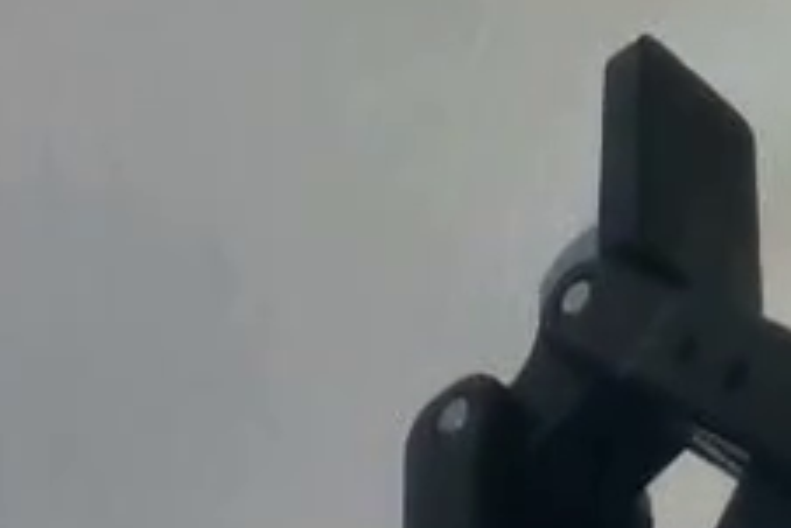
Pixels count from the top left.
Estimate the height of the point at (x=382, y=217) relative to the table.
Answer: 0.0 centimeters
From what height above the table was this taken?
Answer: 51.4 centimeters
